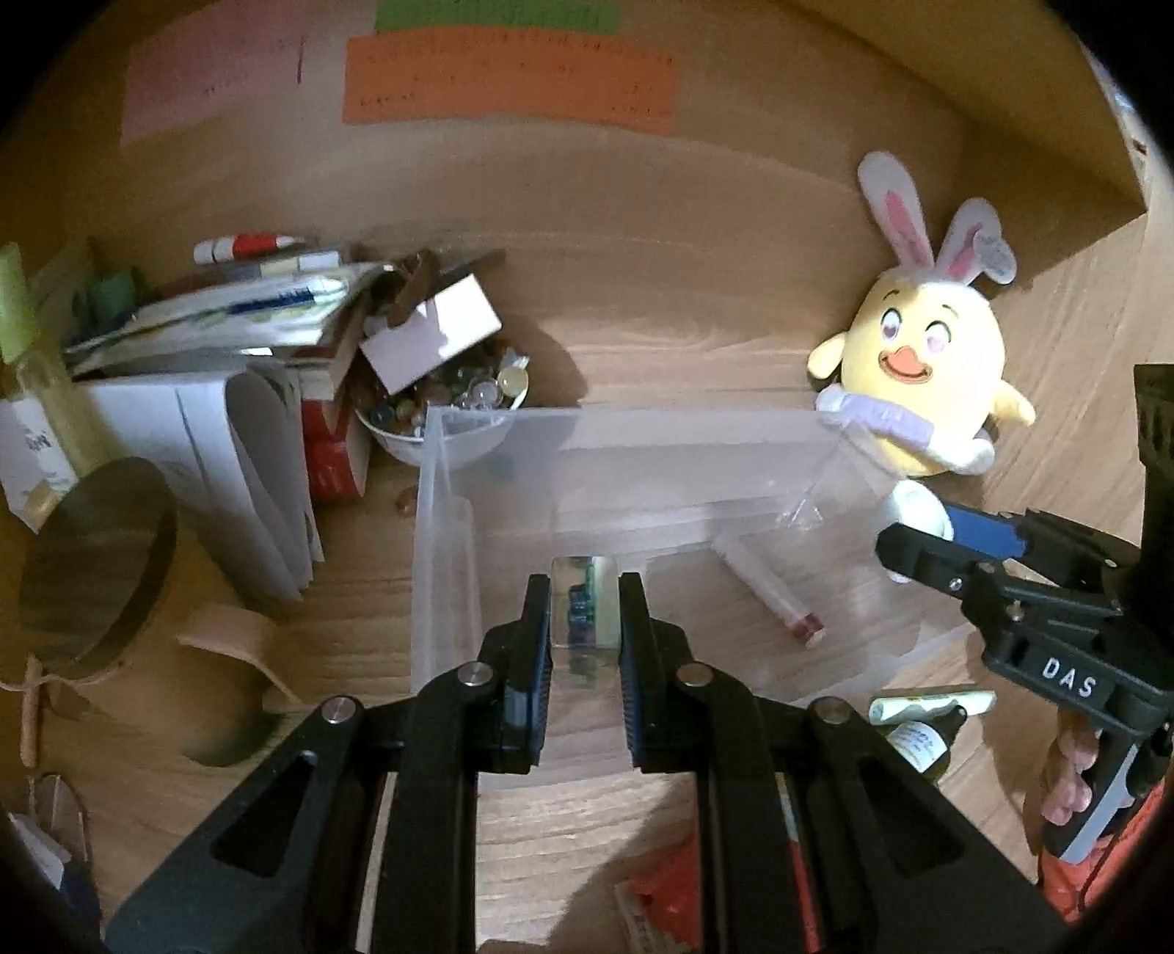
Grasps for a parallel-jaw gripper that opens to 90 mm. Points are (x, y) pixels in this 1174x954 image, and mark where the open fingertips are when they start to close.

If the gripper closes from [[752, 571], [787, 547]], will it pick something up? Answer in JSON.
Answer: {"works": false, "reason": "finger_hits_object"}

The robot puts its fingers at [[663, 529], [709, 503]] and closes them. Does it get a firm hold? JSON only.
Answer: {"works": false, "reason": "misses"}

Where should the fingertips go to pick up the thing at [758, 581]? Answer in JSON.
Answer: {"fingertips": [[737, 620], [770, 560]]}

